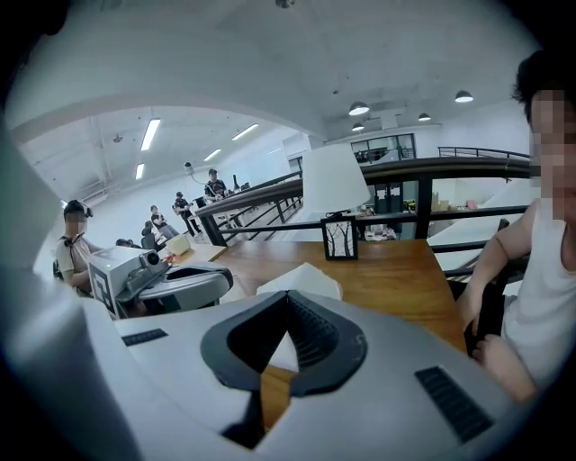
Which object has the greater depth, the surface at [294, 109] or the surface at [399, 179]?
The surface at [294, 109].
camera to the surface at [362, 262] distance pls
Approx. 0.40 m.
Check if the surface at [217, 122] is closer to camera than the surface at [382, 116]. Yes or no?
Yes.
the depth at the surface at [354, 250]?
Approx. 0.41 m.
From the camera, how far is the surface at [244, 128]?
Approx. 3.99 m.
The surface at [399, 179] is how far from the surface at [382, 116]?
Approx. 6.05 m.
